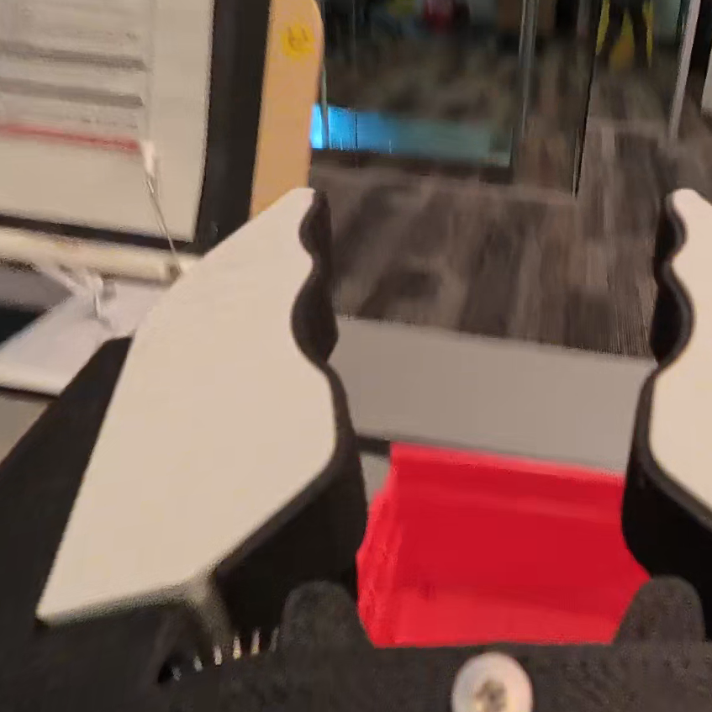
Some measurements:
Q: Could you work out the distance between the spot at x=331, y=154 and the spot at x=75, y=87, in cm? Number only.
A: 288.9
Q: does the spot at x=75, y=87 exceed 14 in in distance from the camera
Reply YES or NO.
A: YES
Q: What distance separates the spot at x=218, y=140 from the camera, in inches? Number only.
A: 19.6
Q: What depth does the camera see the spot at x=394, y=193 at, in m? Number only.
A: 2.855
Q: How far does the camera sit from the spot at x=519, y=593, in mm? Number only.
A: 433
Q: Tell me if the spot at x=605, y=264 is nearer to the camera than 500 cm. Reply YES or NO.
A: YES
